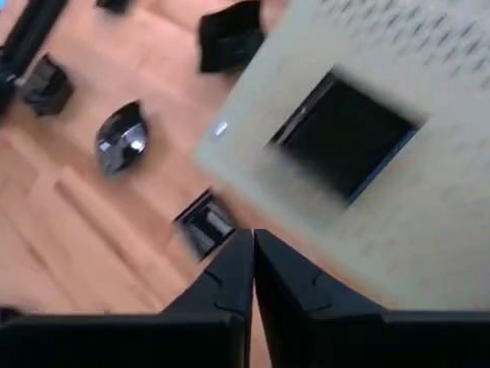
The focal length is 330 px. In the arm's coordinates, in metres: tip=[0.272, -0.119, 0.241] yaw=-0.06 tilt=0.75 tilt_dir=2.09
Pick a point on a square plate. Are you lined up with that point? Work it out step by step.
Square plate: pixel (347, 133)
Where the gripper would land, going straight down: (319, 253)
Offset right in the image: about 0.023 m
Offset up in the image: about 0.067 m
Image right, in the arm's axes = (cos(yaw), sin(yaw)) = (cos(-0.06), sin(-0.06)) = (0.998, -0.060)
Image up, in the arm's axes = (-sin(yaw), cos(yaw)) = (0.060, 0.998)
Move = offset right * image right + offset up * image up = 0.023 * (0.998, -0.060) + 0.067 * (0.060, 0.998) = (0.027, 0.065) m
New position = tip + move = (0.272, -0.119) + (0.027, 0.065) = (0.299, -0.054) m
Distance to move = sqrt(0.027^2 + 0.065^2) = 0.070 m
Lined up (within 0.02 m)? 0.070 >= 0.02, so no
